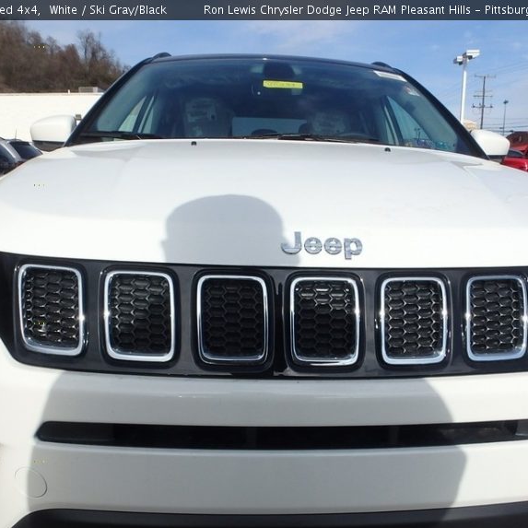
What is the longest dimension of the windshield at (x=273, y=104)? 1.4 m
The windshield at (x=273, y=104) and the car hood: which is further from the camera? the windshield
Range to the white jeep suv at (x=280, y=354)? 1.8 m
